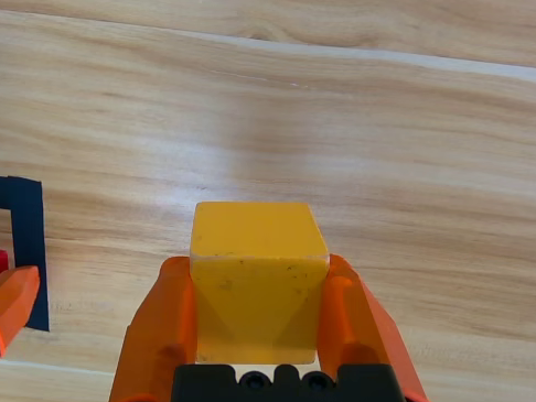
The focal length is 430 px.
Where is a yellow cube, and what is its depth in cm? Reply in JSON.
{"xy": [260, 260], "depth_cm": 12.3}
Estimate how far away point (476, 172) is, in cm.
23.6
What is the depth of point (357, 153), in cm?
23.5
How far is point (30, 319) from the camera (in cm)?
28.4
